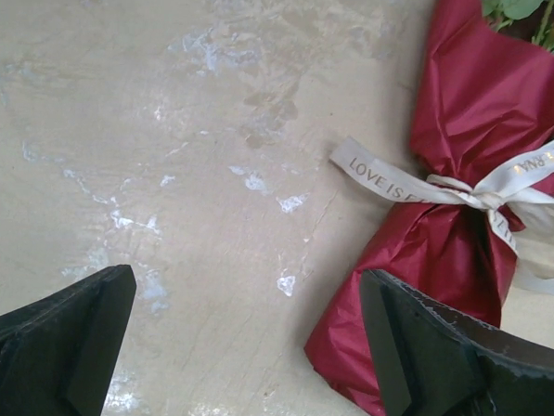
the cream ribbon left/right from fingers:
Right 234 mm.
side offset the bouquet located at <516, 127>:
Right 216 mm.
